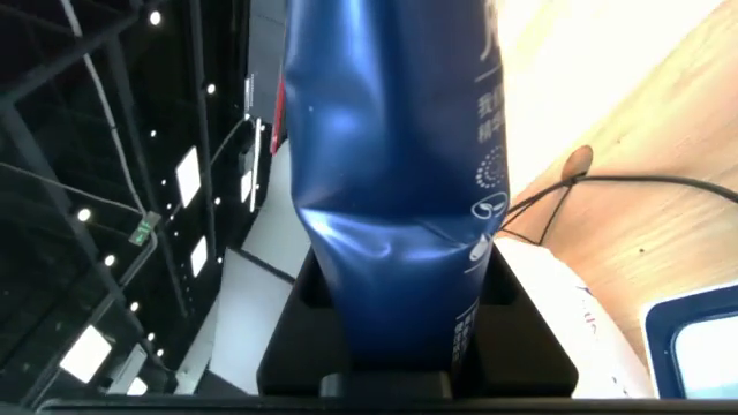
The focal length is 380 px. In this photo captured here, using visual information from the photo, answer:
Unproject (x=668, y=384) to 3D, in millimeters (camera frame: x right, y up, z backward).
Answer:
(138, -83, -175)

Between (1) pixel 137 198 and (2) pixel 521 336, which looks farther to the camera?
(1) pixel 137 198

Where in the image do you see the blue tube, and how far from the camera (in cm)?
(392,161), 5.2 cm

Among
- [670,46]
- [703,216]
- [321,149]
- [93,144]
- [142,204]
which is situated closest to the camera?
[321,149]

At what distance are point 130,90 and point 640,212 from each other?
3.57 meters

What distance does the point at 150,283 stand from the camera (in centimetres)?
391.1

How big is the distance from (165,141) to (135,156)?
314 mm

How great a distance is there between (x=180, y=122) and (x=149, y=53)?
706mm

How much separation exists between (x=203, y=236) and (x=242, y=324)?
4.12 meters

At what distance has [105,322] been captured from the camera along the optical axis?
11.592 feet

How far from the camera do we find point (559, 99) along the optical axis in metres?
0.42

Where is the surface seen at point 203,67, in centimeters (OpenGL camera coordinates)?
(-159.5, 134.2, -363.3)

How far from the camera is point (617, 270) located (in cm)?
32.2

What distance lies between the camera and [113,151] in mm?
3092

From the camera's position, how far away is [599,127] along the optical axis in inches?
16.42

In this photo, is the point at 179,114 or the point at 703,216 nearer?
the point at 703,216

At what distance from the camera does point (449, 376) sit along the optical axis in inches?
2.58

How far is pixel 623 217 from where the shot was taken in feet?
1.10
